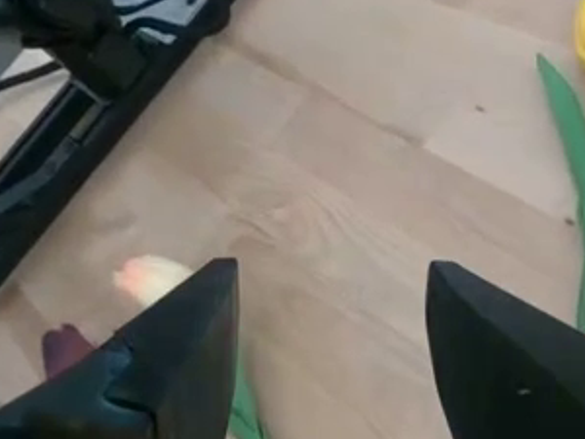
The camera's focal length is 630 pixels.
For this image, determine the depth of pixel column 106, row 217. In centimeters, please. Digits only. 45.0
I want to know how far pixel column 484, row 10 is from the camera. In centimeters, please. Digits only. 38.7
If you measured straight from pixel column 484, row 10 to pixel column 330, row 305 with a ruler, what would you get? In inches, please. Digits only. 8.1
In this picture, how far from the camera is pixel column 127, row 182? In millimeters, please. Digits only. 455
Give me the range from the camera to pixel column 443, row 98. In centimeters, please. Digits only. 37.5
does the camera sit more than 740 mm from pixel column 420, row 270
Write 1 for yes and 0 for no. 0
